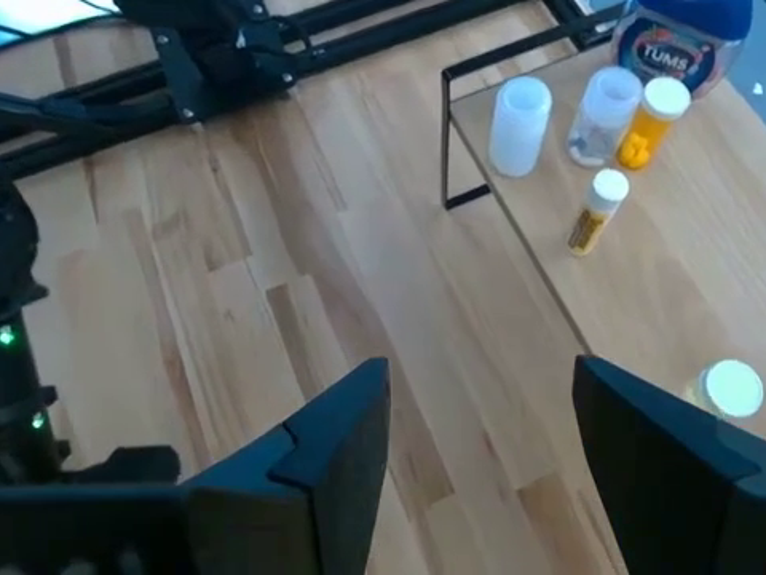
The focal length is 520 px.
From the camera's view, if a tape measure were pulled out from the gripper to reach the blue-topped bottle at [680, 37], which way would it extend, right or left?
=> right
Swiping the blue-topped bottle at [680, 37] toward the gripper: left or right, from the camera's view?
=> left
